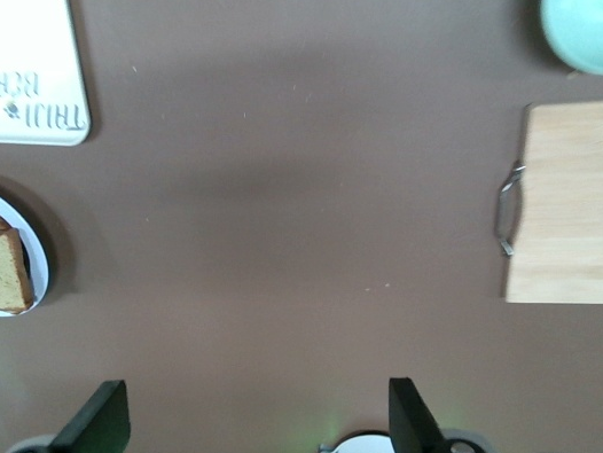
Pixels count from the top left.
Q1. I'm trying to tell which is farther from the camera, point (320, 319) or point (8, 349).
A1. Point (8, 349)

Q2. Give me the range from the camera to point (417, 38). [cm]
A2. ~44.2 centimetres

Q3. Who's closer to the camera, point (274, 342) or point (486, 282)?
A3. Point (486, 282)

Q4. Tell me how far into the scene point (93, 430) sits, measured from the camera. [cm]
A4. ~12.0 centimetres

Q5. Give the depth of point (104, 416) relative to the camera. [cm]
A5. ~12.8 centimetres

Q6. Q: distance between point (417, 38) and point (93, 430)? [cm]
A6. ~43.9 centimetres

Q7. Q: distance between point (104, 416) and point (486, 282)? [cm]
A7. ~50.8 centimetres

